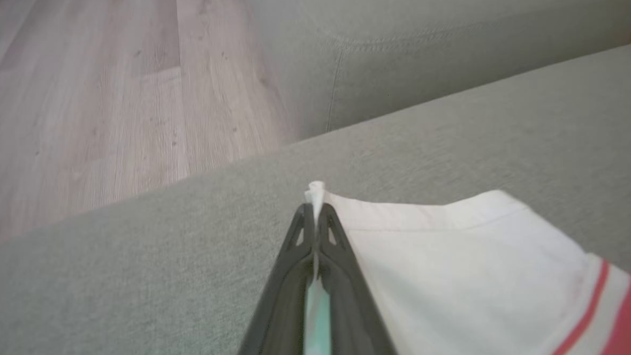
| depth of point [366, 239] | 13.4 cm. |
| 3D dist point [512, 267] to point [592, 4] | 46.7 cm. |
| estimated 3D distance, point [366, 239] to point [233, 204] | 8.5 cm. |
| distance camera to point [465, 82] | 34.9 cm. |
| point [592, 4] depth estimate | 34.7 cm. |
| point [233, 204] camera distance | 16.4 cm. |
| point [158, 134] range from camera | 70.3 cm. |
